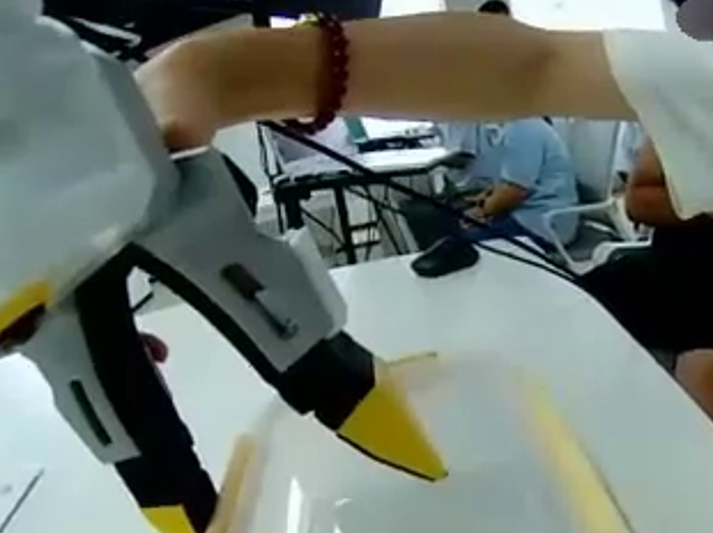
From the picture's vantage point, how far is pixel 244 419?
0.39 meters

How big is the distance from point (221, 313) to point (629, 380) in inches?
11.86

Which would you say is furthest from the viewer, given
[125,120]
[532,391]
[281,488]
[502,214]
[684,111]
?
[502,214]

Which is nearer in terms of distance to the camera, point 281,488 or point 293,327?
point 293,327

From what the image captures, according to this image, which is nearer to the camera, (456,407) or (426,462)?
(426,462)

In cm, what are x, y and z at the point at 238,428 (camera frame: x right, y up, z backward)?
(-10.2, -12.9, -38.0)

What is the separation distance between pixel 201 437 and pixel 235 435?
0.04 m

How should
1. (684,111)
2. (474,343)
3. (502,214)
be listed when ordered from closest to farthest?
(684,111), (474,343), (502,214)

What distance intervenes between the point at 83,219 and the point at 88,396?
84mm

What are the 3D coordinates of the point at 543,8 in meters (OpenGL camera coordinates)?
(1.678, 2.681, -4.107)

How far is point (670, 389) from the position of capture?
282 mm

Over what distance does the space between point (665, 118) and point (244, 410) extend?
39.7 centimetres

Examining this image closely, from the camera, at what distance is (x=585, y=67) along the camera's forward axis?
263 millimetres

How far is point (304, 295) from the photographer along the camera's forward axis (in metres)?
0.13

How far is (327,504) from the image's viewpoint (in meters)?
0.27

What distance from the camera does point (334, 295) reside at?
14.1 cm

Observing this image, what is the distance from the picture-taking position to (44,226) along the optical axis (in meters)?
0.08

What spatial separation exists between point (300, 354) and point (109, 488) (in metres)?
0.31

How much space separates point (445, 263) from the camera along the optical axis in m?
0.63

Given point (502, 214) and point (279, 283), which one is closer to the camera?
point (279, 283)

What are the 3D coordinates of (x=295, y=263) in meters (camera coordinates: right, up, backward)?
(-0.017, 0.001, -0.132)

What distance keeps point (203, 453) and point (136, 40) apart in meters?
5.10

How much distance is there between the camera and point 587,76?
26.4 cm
